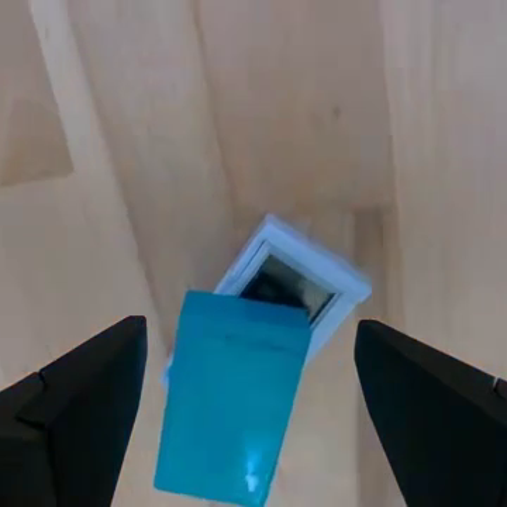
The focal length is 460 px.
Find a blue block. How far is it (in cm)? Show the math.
Pixel: (241, 345)
Opposite edges: (169, 387), (290, 411)
Apparent size = sqrt((290 - 169)**2 + (411 - 387)**2) = 123 px
Physical size ~ 3.1 cm
Distance from the camera = focal length * physical size / apparent size = 460 * 3.1 / 123 = 11.6 cm
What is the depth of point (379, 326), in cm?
10.1
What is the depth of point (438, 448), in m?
0.073
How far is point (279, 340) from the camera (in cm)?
11.0
